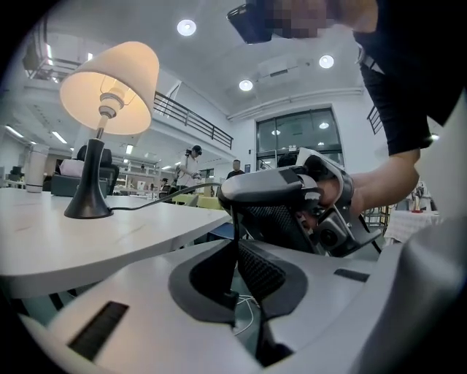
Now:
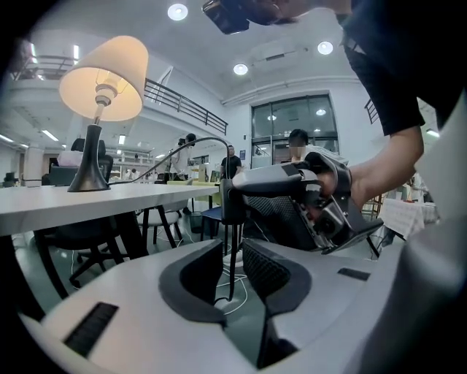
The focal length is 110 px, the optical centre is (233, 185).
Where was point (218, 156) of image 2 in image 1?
[223, 170]
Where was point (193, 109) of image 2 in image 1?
[200, 123]
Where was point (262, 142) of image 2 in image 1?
[266, 157]
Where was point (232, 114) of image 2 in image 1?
[237, 129]
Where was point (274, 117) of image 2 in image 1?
[278, 132]
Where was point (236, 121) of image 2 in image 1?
[241, 136]
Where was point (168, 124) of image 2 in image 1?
[176, 137]
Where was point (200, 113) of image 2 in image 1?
[206, 127]
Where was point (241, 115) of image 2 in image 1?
[246, 130]
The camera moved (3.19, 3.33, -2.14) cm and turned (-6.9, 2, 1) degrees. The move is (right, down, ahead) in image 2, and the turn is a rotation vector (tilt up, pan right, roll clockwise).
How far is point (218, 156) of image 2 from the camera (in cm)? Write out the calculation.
Same point in image 1: (223, 170)
Lens distortion: small
Without the rotation = (223, 170) rotated by (6.9, -2, -1) degrees = (218, 156)
Disparity in x = 218 − 218 = 0 px, too small to triangulate
Estimated depth ≈ 528.9 cm
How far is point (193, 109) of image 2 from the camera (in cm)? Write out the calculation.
Same point in image 1: (200, 123)
Lens distortion: too large to triangulate
Estimated depth ≈ 352.4 cm
